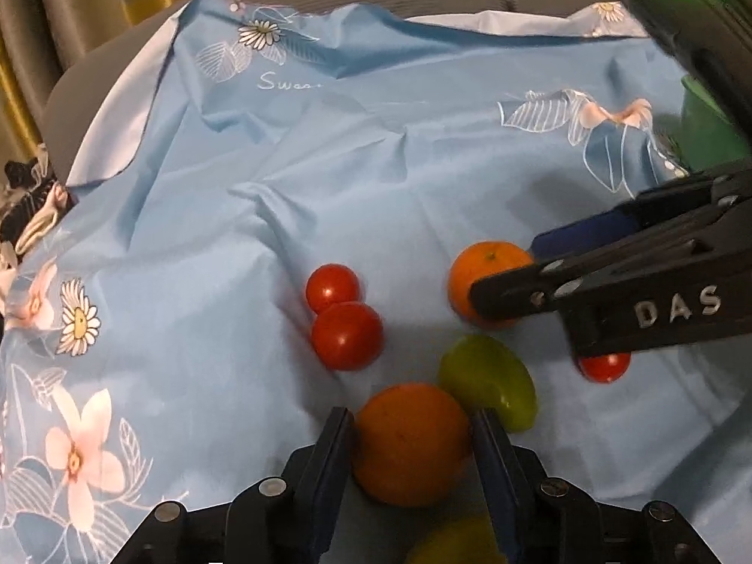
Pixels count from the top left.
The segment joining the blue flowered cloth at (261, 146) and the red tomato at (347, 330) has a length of 24.2 centimeters.
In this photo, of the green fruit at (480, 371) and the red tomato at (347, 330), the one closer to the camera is the green fruit.
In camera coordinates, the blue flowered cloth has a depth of 29.0 centimeters.
